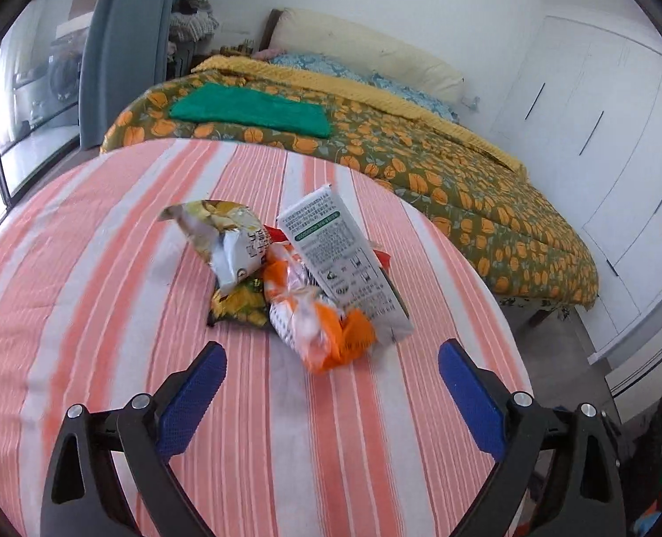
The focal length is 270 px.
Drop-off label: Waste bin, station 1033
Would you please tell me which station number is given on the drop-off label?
The drop-off label gives station 1033.
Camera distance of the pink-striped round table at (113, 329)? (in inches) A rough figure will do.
roughly 6 inches
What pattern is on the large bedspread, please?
Orange pumpkin-like shapes with green leaves
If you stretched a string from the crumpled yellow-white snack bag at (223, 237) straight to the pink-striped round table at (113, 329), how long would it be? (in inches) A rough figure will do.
roughly 4 inches
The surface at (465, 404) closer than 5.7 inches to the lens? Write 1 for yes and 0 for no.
1
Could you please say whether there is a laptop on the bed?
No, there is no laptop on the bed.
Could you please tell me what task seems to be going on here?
The gripper seems to be about to pick up items from a pile of wrappers and packaging.
